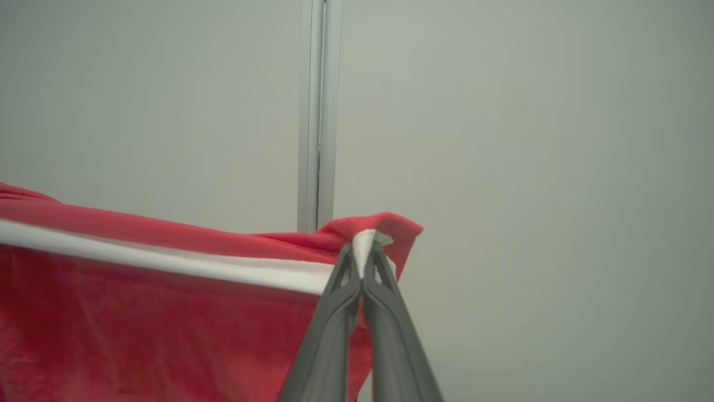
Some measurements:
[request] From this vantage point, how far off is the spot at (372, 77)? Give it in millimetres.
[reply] around 468 mm
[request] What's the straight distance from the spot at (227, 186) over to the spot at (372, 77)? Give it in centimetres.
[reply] around 34 cm
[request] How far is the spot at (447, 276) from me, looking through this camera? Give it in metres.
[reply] around 0.50 m
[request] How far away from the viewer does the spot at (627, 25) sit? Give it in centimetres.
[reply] around 39 cm
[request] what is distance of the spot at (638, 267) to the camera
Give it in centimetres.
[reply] around 44 cm
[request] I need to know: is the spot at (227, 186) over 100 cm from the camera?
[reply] no
